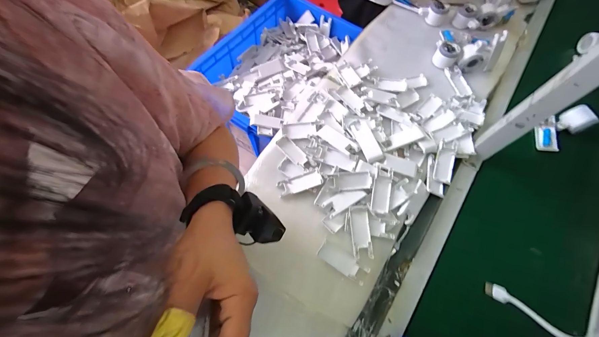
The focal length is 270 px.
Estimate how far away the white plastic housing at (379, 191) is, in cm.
57.8
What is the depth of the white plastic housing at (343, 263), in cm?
53.5
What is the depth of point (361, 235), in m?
0.543
